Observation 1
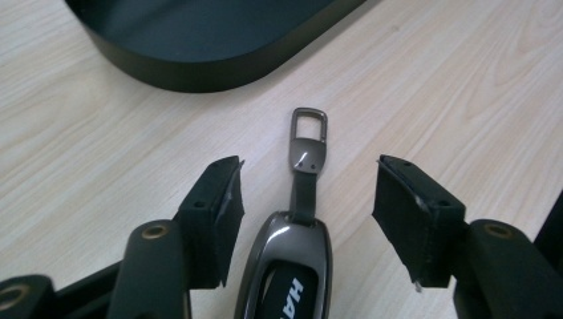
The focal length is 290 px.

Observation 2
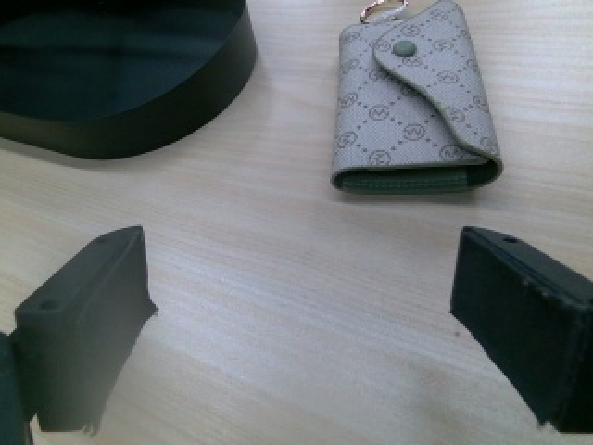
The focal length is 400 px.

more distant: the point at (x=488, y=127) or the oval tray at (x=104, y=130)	the oval tray at (x=104, y=130)
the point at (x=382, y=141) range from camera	7 inches
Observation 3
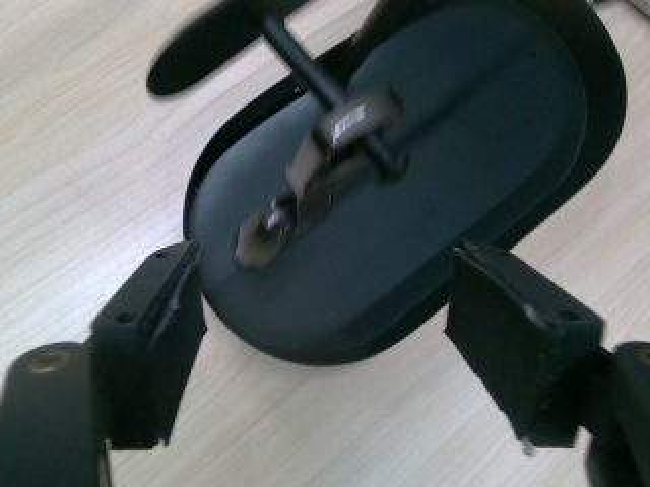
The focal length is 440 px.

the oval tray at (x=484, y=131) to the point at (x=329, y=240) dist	5 inches
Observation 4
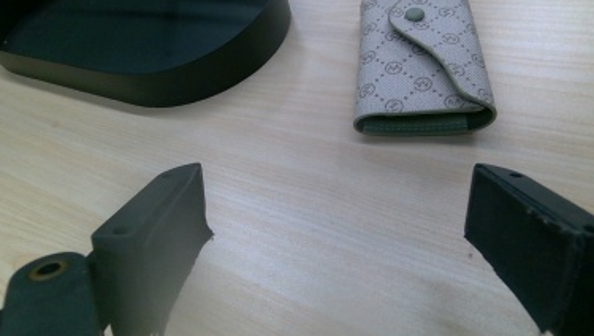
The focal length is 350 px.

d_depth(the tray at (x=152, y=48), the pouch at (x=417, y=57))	4 inches
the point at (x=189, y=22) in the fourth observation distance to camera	11 inches
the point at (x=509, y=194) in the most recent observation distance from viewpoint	3 inches
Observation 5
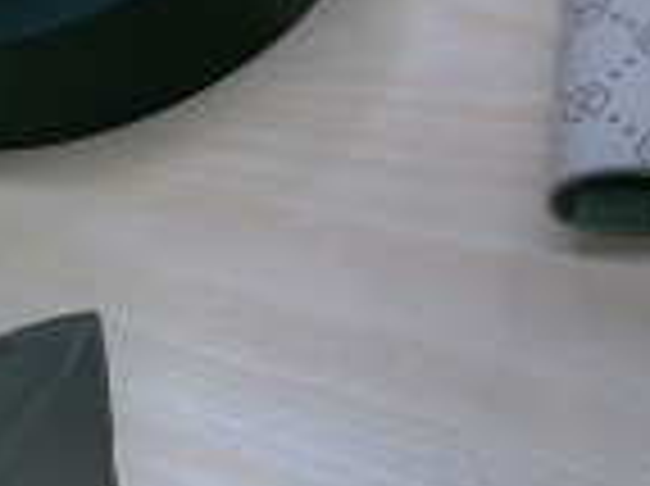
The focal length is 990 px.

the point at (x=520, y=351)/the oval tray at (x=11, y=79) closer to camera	the point at (x=520, y=351)
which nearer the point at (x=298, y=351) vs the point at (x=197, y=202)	the point at (x=298, y=351)
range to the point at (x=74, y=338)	4 inches
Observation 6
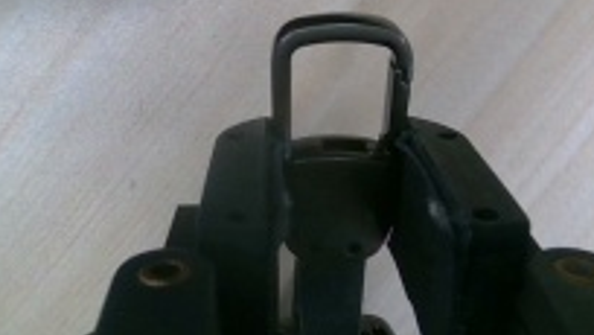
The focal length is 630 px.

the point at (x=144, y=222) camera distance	6 inches
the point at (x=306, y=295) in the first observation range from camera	5 inches
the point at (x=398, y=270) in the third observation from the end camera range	6 inches
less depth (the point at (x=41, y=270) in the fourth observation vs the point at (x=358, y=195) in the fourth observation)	the point at (x=41, y=270) in the fourth observation
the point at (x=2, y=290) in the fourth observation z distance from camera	7 inches
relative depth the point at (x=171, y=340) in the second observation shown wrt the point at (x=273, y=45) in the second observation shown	-4 inches
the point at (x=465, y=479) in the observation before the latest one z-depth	6 inches
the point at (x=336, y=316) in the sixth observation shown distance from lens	4 inches
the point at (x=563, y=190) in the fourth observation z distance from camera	6 inches
